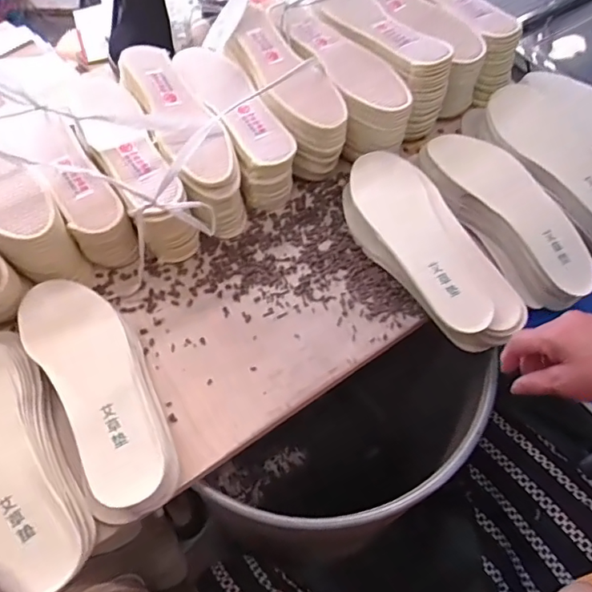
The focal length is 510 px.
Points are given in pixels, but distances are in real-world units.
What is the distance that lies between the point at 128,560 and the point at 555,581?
68.4 cm

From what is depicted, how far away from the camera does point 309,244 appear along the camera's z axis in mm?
624

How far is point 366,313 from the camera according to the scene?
575 millimetres

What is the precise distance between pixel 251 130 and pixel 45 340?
0.32 m

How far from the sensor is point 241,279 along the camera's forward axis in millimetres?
594

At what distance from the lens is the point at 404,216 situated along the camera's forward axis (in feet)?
1.87

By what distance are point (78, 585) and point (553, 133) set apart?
3.232ft

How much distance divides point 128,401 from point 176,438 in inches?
2.54

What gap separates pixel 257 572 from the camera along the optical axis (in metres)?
0.57

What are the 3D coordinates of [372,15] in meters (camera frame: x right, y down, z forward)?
(0.101, -0.367, 0.678)

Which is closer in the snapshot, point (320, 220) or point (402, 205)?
point (402, 205)

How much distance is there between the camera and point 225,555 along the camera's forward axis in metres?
0.98

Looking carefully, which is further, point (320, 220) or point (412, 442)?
point (412, 442)

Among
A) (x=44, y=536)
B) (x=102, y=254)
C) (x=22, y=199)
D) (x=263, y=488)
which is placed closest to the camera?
(x=44, y=536)

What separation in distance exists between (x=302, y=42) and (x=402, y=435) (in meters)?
0.81

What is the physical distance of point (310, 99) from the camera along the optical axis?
0.62m

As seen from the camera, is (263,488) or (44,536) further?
(263,488)

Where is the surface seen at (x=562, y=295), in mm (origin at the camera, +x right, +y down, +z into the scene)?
(294, -1, 558)

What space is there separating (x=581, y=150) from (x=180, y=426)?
1.913 ft

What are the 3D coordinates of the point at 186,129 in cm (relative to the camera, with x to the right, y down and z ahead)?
(-12.1, -18.4, 56.9)

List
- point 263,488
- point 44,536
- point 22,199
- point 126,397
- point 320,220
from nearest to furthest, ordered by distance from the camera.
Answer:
point 44,536 → point 126,397 → point 22,199 → point 320,220 → point 263,488

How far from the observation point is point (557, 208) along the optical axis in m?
0.61

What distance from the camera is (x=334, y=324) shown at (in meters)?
0.56
